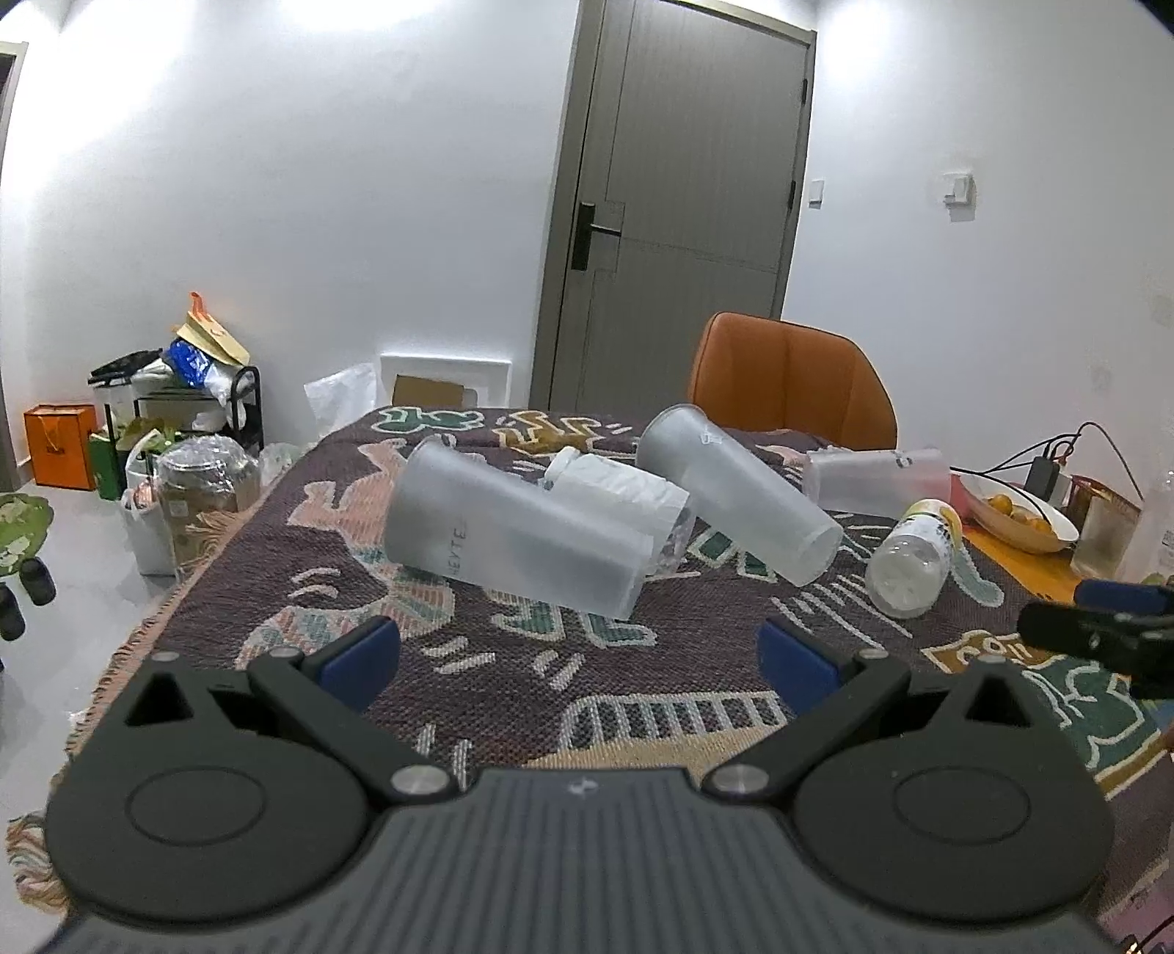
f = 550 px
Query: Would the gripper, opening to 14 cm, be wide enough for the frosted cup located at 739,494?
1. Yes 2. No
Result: 1
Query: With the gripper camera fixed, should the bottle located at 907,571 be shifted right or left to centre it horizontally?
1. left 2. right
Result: 1
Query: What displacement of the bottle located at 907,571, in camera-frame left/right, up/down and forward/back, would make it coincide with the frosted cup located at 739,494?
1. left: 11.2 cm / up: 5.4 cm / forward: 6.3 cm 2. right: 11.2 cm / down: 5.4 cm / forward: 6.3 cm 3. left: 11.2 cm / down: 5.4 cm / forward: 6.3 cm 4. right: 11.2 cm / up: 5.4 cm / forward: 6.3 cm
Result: 1
